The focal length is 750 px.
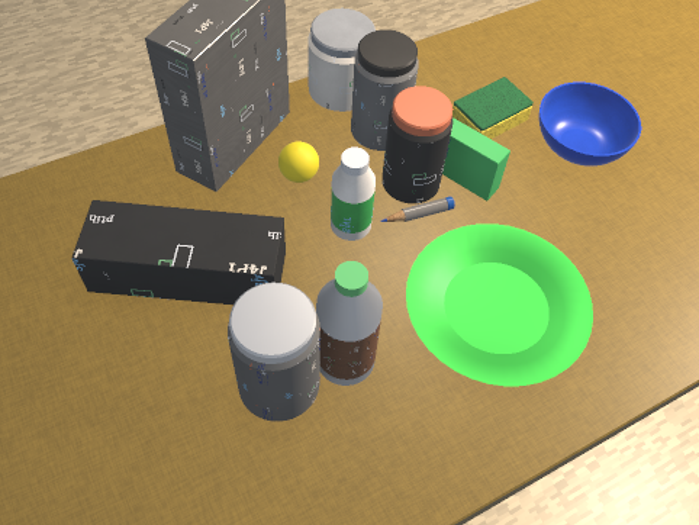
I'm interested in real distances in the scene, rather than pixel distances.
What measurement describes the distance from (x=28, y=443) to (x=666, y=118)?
34.80 inches

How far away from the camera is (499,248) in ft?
2.881

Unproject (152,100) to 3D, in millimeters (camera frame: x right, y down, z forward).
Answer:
(-530, -437, 2041)

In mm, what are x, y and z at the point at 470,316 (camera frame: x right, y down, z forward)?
(135, 60, 833)

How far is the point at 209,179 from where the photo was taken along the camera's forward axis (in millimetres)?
906

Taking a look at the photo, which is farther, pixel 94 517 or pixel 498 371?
pixel 498 371

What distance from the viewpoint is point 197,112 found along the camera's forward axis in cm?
81.2

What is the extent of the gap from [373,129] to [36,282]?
428 millimetres

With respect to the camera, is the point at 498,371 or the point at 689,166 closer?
the point at 498,371

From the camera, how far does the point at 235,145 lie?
909 mm

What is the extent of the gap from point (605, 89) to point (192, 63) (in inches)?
21.42

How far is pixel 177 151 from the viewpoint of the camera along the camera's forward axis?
2.946 ft

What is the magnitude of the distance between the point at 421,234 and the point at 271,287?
27.2 centimetres

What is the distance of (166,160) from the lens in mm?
947

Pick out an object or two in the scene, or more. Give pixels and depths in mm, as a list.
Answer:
- bowl (588, 123): 1002 mm
- bottle (353, 196): 820 mm
- box (222, 71): 805 mm
- plate (499, 305): 843 mm

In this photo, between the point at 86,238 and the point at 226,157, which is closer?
the point at 86,238

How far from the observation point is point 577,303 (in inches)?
32.83

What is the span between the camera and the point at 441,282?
0.853 metres
